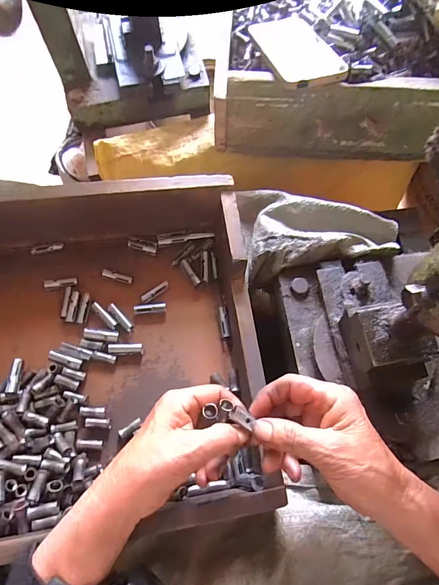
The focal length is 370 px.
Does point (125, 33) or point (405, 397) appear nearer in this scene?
point (405, 397)

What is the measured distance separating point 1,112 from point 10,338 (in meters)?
1.214

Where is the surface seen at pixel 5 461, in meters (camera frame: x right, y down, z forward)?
(-0.196, 0.155, 0.337)

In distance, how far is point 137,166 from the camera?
21.69 inches

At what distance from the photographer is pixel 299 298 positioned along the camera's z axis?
413 millimetres

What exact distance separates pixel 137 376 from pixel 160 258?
0.144m

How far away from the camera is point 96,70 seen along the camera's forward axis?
561 mm

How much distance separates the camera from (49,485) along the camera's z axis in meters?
0.332

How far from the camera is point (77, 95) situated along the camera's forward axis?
0.547 meters

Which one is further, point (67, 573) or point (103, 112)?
point (103, 112)

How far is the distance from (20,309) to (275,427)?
31.9cm

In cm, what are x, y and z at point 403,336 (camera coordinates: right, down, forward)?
(15.7, 3.7, 31.2)

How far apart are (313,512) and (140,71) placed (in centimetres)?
61.1

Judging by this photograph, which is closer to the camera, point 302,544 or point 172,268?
point 302,544

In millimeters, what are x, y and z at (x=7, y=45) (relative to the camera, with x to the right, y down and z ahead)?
(-767, -892, 1327)

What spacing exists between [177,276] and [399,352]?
0.256 meters

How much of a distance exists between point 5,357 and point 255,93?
430mm

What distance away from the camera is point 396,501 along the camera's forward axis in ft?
0.816

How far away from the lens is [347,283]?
1.303 feet

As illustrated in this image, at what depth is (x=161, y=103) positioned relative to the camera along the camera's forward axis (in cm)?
57.3

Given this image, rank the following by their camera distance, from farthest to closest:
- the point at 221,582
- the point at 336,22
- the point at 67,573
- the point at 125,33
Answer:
the point at 125,33
the point at 336,22
the point at 221,582
the point at 67,573

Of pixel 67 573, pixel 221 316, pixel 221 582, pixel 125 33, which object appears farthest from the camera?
pixel 125 33

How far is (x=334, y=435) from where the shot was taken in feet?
0.873
